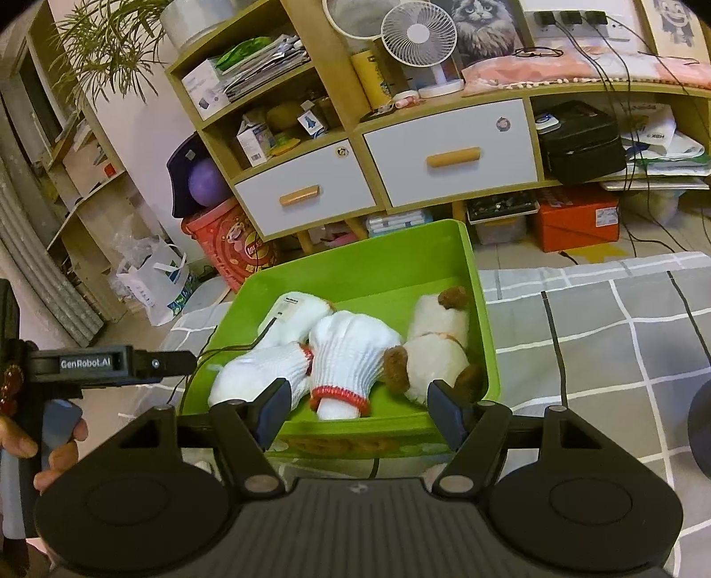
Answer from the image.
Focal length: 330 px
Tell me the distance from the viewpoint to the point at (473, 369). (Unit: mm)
210
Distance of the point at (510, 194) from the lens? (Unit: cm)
72.4
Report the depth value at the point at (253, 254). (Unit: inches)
43.8
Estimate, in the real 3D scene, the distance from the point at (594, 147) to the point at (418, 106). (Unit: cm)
41.0
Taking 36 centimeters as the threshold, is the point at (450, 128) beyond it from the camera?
Yes.
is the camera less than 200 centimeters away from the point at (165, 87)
Yes.
